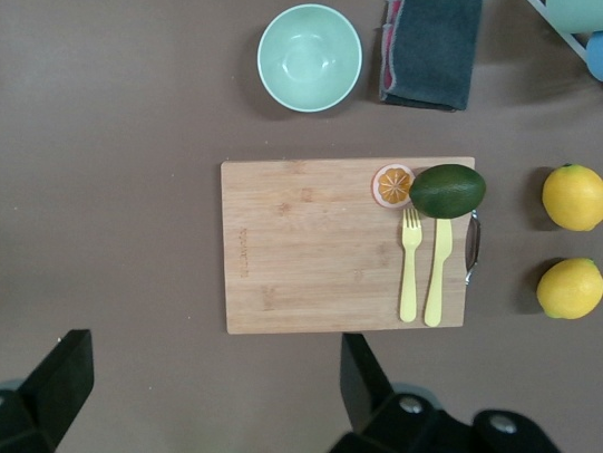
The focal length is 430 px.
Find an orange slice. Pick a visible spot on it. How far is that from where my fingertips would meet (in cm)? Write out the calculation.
Where the fingertips would meet: at (220, 344), depth ≈ 16.4 cm
Orange slice: at (394, 179), depth ≈ 55.3 cm
Ahead = object depth - fingertip depth = 55.3 - 16.4 = 38.9 cm
Right of the fingertips ≈ 19.7 cm
Down from the fingertips ≈ -7.0 cm
Straight-line distance = √(ahead² + right² + down²) = √(38.9² + 19.7² + (-7.0)²) = 44.2 cm
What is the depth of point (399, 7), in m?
0.515
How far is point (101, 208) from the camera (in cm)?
57.6
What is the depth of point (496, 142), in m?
0.562
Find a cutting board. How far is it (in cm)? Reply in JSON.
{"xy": [314, 251], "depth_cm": 57.3}
